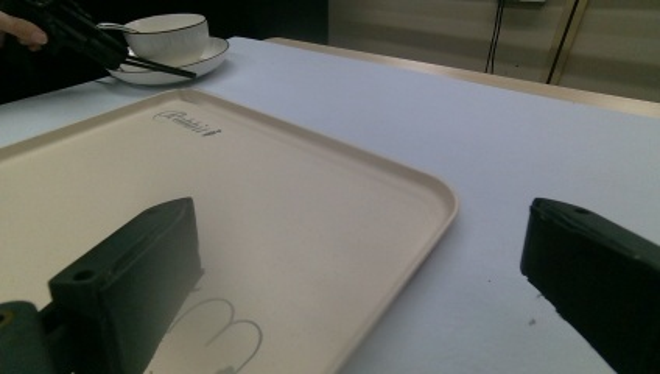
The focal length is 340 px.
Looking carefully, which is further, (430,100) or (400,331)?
(430,100)

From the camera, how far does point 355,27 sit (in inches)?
72.86

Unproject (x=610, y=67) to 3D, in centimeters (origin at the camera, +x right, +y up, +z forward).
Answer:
(105.4, 44.5, 125.8)

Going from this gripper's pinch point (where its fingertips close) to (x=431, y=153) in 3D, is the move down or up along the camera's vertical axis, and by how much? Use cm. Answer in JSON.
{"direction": "up", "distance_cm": 3.6}

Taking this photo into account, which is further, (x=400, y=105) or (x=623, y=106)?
(x=623, y=106)

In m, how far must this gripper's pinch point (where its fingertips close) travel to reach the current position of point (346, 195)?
0.141

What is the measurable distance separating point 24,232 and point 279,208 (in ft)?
0.595

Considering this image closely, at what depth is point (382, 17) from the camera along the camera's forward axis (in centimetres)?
173.0

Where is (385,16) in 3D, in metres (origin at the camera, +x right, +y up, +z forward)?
(0.284, 0.865, 1.713)

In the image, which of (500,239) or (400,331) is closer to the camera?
(400,331)

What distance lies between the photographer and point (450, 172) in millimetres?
274

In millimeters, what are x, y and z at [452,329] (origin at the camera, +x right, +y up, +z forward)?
(61, -71, 167)

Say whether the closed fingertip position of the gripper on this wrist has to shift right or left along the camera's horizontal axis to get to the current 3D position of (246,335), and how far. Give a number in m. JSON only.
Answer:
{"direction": "left", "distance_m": 0.050}

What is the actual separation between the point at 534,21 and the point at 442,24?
14.86 inches

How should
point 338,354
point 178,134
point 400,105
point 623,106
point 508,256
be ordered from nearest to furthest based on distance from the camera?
1. point 338,354
2. point 508,256
3. point 178,134
4. point 400,105
5. point 623,106

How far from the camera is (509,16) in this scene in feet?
4.524

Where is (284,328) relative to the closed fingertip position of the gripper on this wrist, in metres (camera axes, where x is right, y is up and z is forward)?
(-0.032, -0.065, 0.059)

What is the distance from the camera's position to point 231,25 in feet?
3.373

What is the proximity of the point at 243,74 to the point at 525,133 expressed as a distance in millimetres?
372

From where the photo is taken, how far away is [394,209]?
0.780ft

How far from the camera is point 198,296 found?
0.188 meters

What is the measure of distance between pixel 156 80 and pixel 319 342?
421mm

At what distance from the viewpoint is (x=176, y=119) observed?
1.235 feet

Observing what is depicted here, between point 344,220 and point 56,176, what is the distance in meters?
0.259

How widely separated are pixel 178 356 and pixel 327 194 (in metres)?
0.140

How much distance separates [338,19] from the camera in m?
1.897

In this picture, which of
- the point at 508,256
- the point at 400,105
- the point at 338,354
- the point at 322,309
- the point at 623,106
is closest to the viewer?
the point at 338,354
